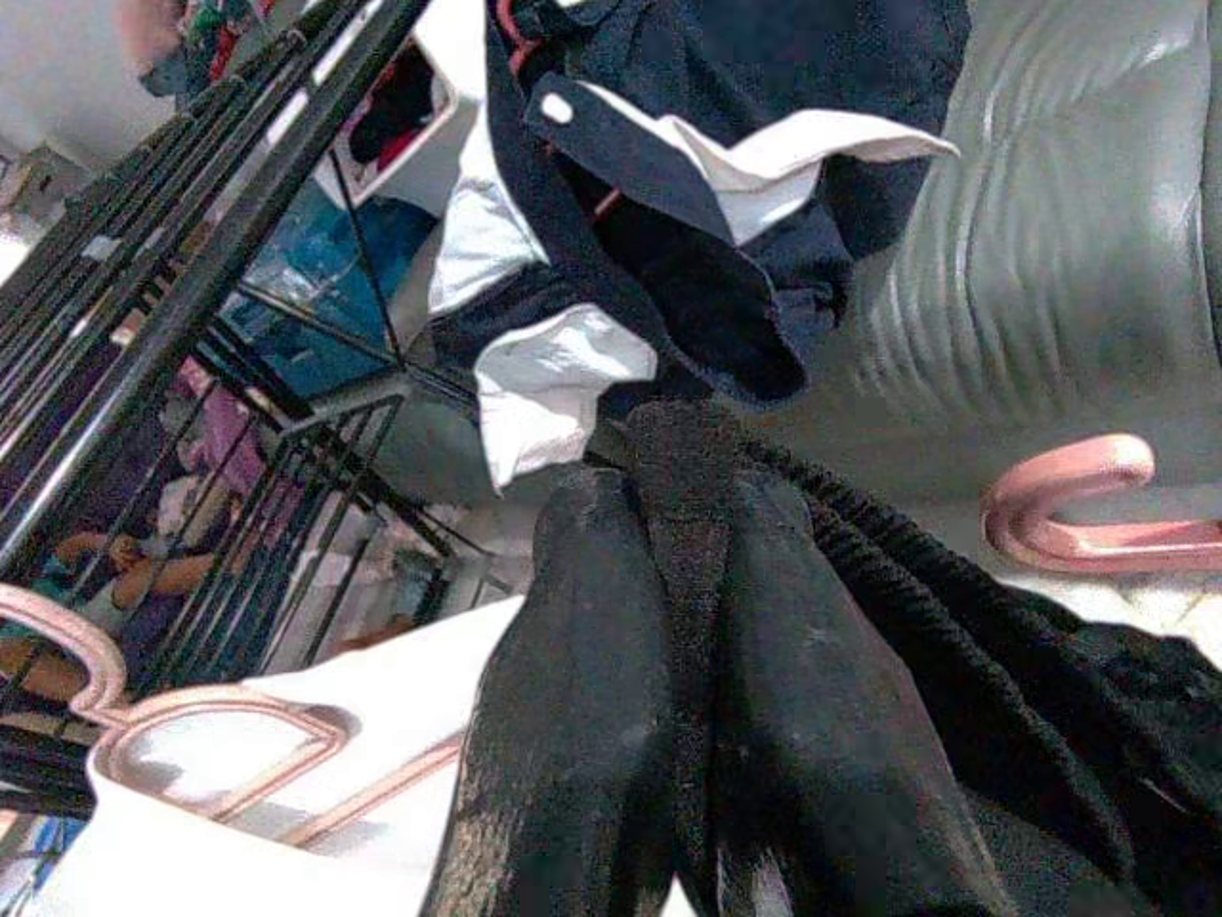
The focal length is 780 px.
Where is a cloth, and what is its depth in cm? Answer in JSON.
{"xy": [718, 266], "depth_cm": 43.3}
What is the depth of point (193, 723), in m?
0.26
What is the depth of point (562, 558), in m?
0.07
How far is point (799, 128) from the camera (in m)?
0.44
